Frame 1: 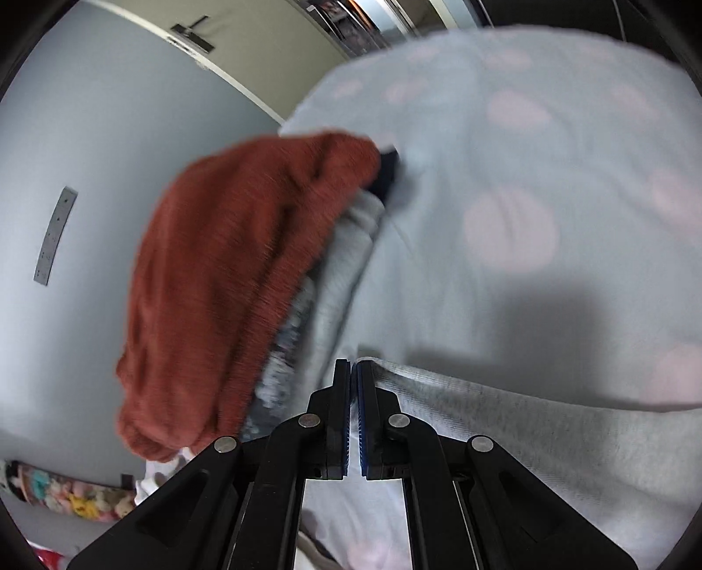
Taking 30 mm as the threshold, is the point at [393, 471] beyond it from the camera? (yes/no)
yes

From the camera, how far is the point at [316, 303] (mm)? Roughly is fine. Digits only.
190

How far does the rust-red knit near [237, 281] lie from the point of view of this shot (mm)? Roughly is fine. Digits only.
159

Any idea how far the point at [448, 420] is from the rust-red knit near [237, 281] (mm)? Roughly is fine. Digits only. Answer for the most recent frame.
148

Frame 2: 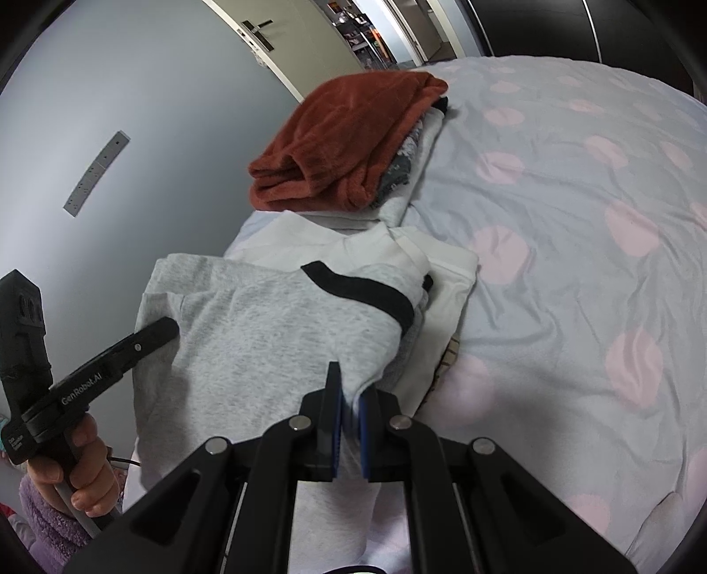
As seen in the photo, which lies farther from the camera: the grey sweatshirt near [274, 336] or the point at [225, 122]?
point at [225, 122]

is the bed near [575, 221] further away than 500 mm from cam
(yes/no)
no

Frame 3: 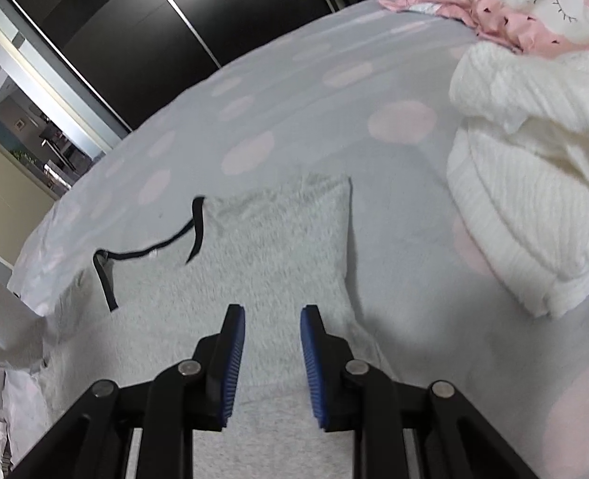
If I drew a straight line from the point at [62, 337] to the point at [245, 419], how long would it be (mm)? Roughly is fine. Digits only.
346

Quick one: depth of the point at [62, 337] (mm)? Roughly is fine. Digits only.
311

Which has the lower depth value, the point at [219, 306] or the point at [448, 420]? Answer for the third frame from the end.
point at [448, 420]

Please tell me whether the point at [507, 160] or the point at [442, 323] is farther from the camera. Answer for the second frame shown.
point at [507, 160]

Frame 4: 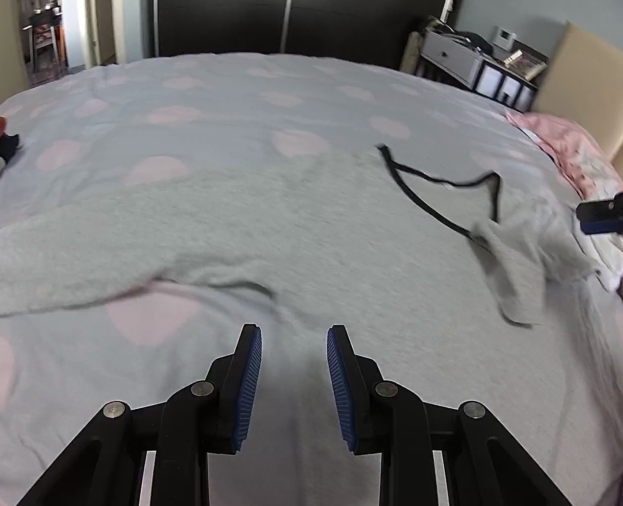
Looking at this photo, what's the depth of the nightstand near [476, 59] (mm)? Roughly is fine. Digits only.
842

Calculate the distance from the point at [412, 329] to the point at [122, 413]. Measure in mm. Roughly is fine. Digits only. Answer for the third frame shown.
154

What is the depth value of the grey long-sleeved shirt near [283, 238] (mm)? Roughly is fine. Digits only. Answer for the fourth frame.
238

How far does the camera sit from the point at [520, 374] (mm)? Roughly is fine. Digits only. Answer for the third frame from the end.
180

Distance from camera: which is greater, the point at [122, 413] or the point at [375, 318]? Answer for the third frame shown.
point at [375, 318]

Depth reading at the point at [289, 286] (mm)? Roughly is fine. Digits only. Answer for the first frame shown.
166

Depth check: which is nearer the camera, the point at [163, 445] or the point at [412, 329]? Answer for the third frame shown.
point at [163, 445]

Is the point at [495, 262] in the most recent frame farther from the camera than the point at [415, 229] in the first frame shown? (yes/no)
yes

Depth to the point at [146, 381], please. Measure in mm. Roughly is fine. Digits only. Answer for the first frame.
155

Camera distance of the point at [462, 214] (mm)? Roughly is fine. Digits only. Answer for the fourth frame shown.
312

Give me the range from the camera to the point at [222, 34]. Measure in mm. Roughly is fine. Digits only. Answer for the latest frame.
1208

